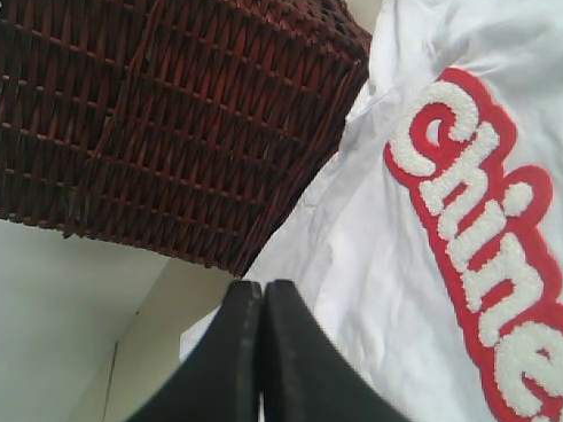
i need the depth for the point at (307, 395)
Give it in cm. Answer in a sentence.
The distance from the camera to the point at (307, 395) is 7.8 cm.
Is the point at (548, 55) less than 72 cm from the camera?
Yes
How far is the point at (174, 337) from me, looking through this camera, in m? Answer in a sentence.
The range from the camera to the point at (174, 337) is 0.847 m.
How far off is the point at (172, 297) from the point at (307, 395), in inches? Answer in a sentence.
The actual distance between the point at (307, 395) and the point at (172, 297) is close to 34.9 in.
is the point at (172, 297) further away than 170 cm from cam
No
